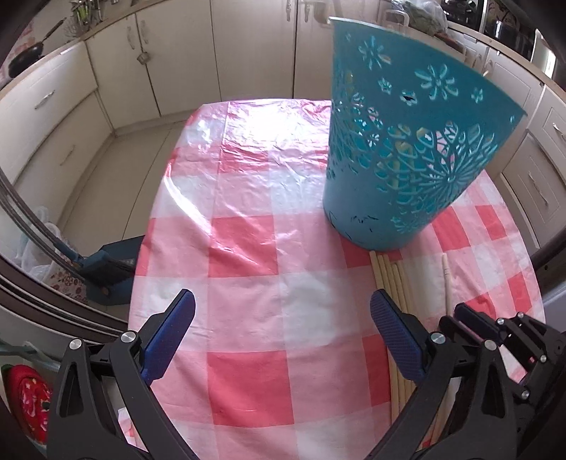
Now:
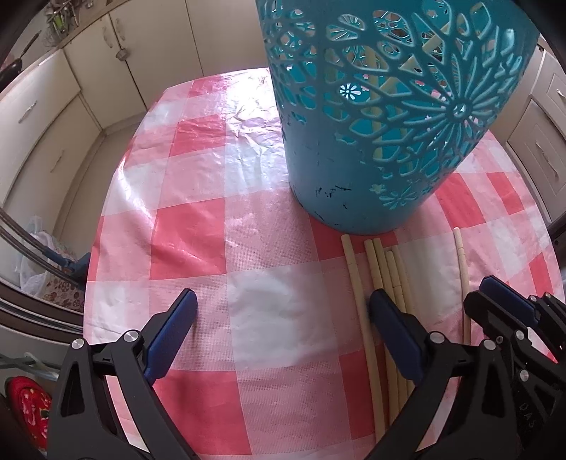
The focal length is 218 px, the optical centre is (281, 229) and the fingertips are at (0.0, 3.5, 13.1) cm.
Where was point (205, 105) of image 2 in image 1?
[245, 130]
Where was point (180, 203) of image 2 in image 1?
[234, 216]
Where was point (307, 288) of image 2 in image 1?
[338, 287]
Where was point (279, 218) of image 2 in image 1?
[318, 234]
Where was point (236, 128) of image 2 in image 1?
[277, 156]
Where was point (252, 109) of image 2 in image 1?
[289, 140]
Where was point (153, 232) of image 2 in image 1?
[210, 237]
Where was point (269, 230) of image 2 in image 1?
[310, 244]
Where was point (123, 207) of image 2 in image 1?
[176, 213]
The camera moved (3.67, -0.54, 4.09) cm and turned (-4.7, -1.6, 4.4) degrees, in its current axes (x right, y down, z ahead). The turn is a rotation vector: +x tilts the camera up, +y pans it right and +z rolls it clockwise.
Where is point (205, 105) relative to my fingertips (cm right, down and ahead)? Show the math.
Match in image 1: (245, 130)
Lens distortion: too large to triangulate
Depth by eye ≈ 20.7 cm
Right of the camera ≈ -8.5 cm
Down from the camera ≈ -14.0 cm
Offset = (right, down, depth) - fingertips = (-8.5, -14.0, 20.7) - (0.0, 3.5, 13.1) = (-8.5, -17.5, 7.6) cm
Would closing now pinch that exact spot? no
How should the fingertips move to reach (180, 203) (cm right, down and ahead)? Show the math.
Match in image 1: (234, 216)
Lens distortion: too large to triangulate
Depth by eye ≈ 14.7 cm
Right of the camera ≈ -7.4 cm
Down from the camera ≈ -1.9 cm
Offset = (right, down, depth) - fingertips = (-7.4, -1.9, 14.7) - (0.0, 3.5, 13.1) = (-7.4, -5.4, 1.6) cm
Would closing now pinch that exact spot? no
